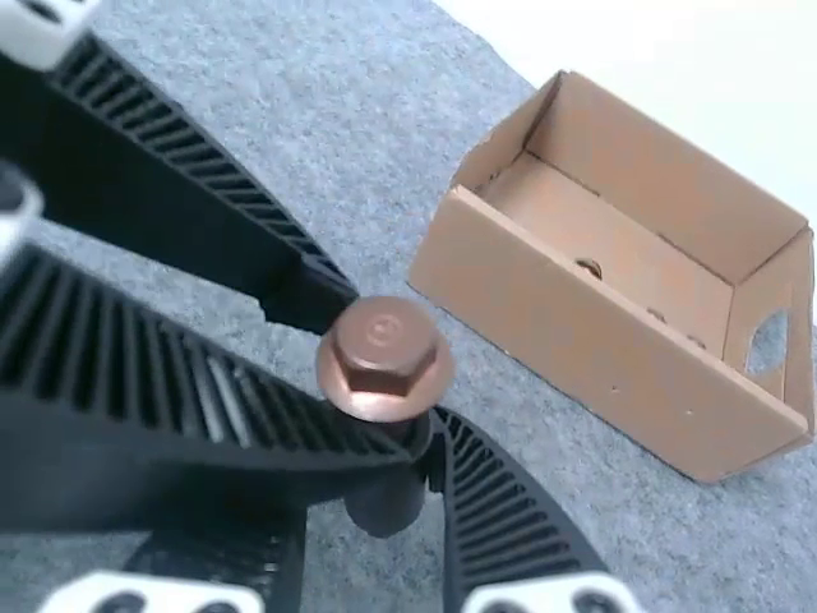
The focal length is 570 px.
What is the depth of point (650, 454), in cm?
29.8
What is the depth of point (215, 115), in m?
0.330
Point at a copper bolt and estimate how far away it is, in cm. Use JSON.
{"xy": [384, 356], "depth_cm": 7.5}
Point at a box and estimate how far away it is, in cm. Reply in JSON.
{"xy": [605, 252], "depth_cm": 38.5}
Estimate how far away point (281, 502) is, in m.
0.087
